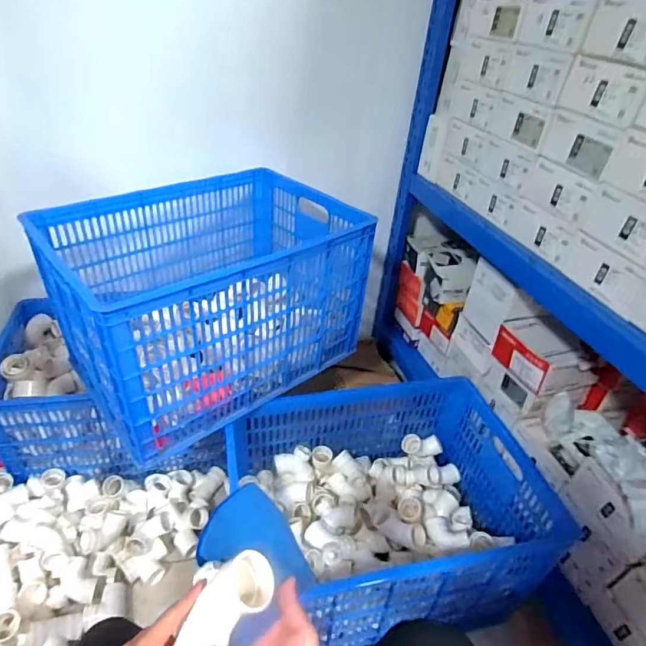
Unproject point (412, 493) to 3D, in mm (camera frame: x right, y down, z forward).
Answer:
(228, 432, 1130)

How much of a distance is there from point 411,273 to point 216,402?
2.799ft

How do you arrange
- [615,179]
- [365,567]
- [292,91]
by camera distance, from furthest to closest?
[292,91] > [365,567] > [615,179]

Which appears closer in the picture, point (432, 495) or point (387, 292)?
point (432, 495)

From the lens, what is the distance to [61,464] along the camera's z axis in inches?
45.99

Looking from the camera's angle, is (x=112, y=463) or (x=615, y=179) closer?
(x=615, y=179)

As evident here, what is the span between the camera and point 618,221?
31.23 inches

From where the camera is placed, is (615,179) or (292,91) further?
(292,91)

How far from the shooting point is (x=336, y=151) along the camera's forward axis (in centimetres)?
147.9

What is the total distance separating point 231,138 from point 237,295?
87.4 cm

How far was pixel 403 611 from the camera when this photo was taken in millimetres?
891

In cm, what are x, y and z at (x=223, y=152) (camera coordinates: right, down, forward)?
(-35.1, -59.8, 153.3)

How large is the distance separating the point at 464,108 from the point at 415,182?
0.946ft

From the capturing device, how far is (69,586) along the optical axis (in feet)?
3.331

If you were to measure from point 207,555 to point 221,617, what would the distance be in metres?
0.106

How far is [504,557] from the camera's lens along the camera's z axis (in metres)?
0.935

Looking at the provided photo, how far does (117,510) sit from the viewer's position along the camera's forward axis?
116.0 centimetres

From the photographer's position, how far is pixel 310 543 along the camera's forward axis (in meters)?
1.016

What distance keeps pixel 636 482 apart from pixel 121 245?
124.9 centimetres

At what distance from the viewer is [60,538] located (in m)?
1.039

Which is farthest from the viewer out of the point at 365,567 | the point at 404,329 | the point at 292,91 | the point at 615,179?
the point at 404,329

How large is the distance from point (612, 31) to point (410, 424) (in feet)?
3.263

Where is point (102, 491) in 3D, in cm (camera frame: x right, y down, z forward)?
(-60.7, 46.3, 120.0)
